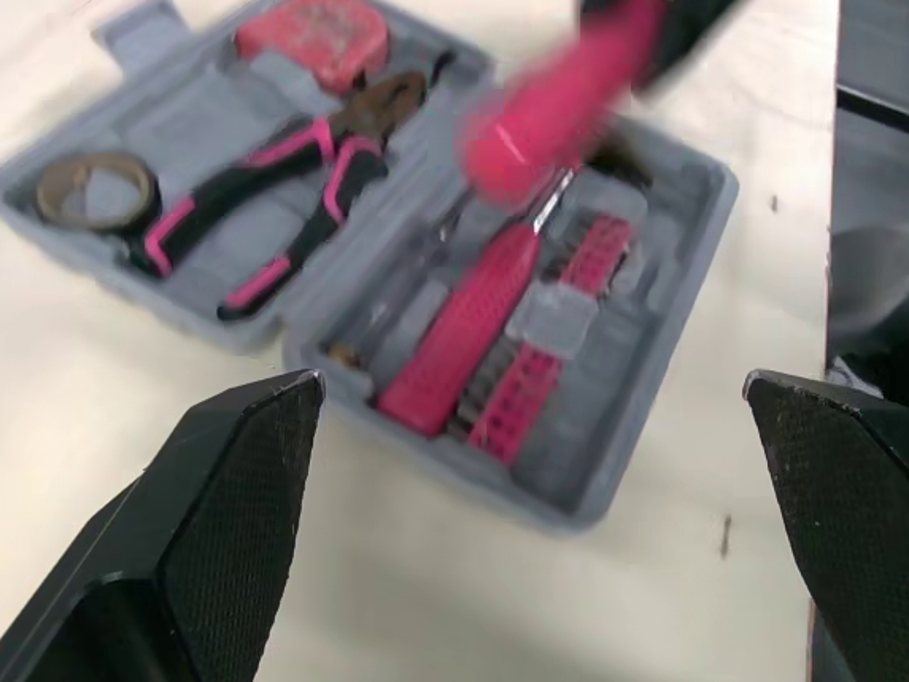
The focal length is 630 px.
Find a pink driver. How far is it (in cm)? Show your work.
Location: (469, 318)
Opposite edges: (462, 280), (510, 314)
Size in pixels = √((510 − 462)² + (314 − 280)²) = 59 px
True size ≈ 2.1 cm
Depth = focal length × true size ÷ size in pixels = 630 × 2.1 ÷ 59 = 22.4 cm
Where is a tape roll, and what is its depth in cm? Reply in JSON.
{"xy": [81, 185], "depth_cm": 23.4}
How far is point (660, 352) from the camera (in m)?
0.234
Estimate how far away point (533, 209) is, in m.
0.258
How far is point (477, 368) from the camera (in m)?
0.217
